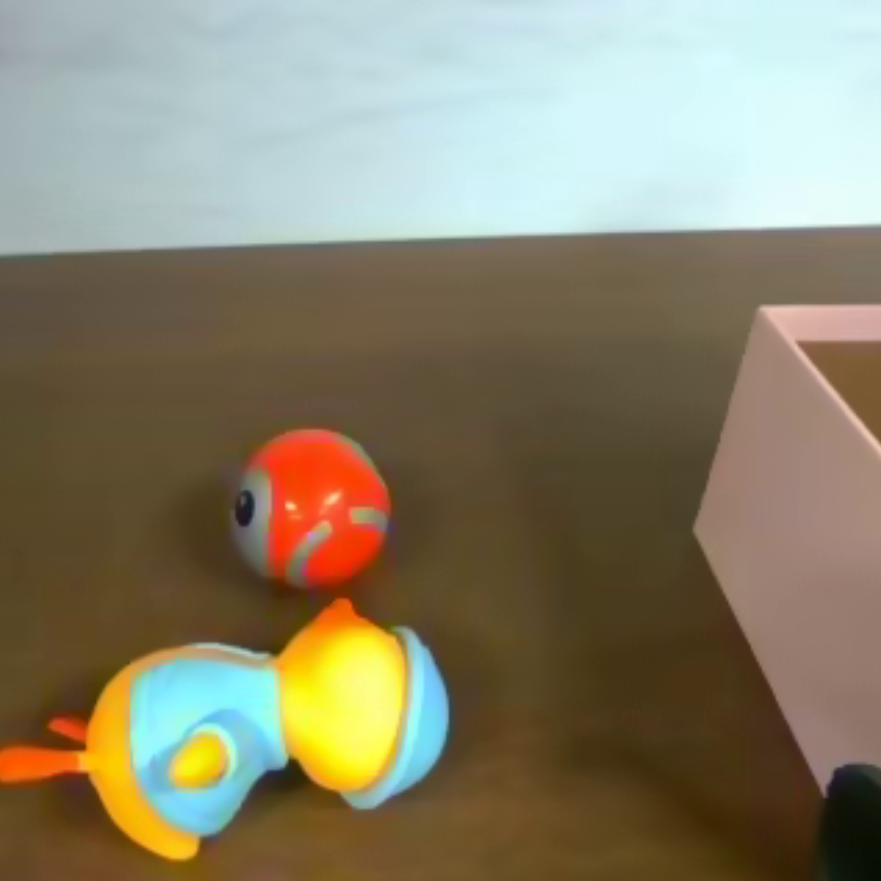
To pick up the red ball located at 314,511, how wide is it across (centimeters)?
5.5 centimeters

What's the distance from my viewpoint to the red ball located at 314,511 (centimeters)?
31.0 centimeters

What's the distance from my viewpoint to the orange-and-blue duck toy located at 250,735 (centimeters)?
24.0 centimeters

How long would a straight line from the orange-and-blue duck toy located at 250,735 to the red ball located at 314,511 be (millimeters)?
92 millimeters

